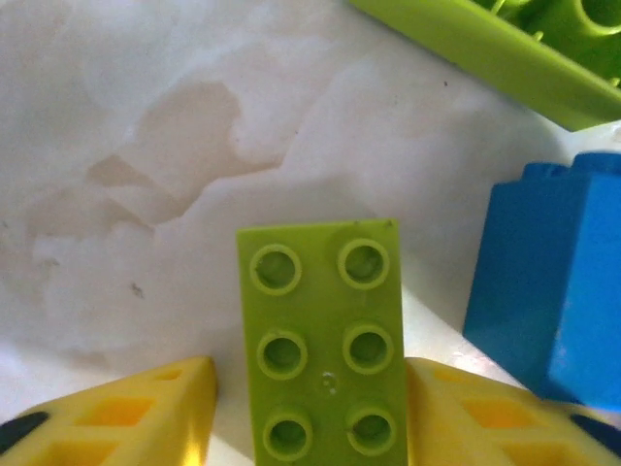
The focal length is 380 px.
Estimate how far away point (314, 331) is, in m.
0.07
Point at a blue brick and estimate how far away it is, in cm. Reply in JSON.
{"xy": [544, 316], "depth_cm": 6.5}
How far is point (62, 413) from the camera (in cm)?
6.4
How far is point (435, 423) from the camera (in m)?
0.07
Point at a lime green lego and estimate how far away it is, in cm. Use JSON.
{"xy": [322, 283], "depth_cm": 7.3}
